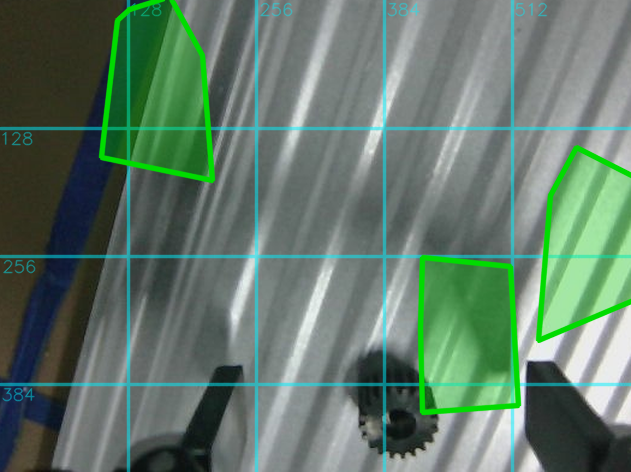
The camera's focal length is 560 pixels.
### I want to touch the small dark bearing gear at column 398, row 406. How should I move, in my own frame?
0.003 m to the right, 0.000 m down and 0.012 m back.

